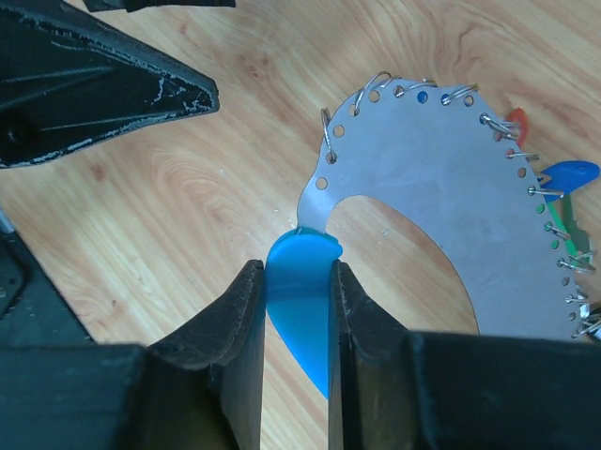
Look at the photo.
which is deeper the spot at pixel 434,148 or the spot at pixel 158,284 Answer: spot at pixel 158,284
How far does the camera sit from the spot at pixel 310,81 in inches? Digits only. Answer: 10.7
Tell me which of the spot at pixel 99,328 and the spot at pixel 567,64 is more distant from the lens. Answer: spot at pixel 99,328
